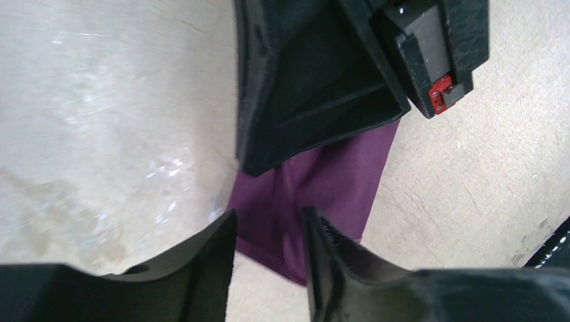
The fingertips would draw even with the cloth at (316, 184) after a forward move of 22mm.
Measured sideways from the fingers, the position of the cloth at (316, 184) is 23mm to the right.
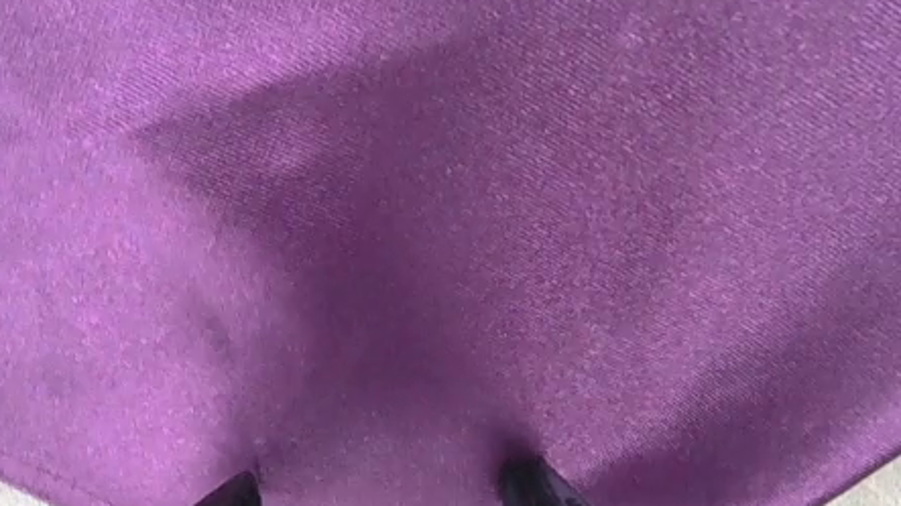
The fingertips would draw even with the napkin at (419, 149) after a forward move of 14mm.
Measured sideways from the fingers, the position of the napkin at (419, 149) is 5mm to the right.
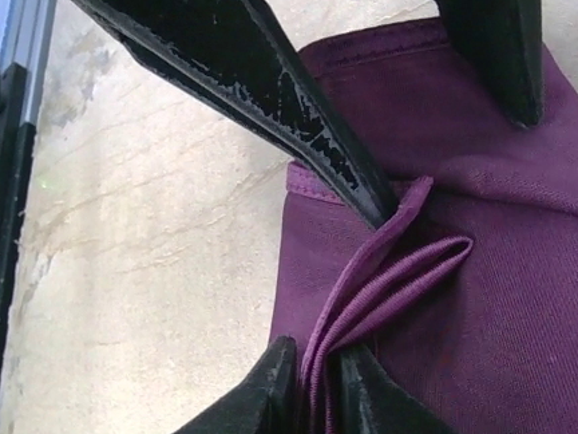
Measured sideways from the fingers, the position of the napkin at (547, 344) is 48mm to the right.
